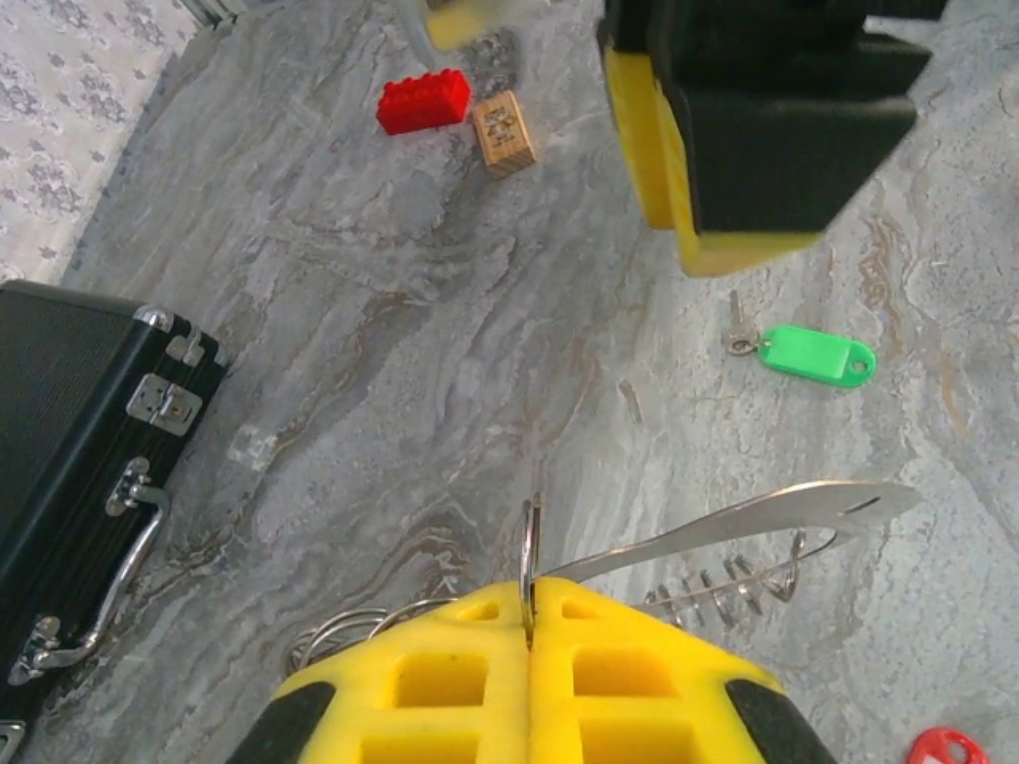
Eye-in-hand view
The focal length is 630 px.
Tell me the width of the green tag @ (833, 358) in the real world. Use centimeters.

about 2.1cm

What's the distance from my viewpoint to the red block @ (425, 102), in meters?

about 0.437m

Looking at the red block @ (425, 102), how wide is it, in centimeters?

about 3.5cm

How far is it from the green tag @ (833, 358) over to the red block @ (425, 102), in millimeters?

about 321mm

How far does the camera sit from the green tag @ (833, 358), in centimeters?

about 27.2cm

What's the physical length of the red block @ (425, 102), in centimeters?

about 6.8cm

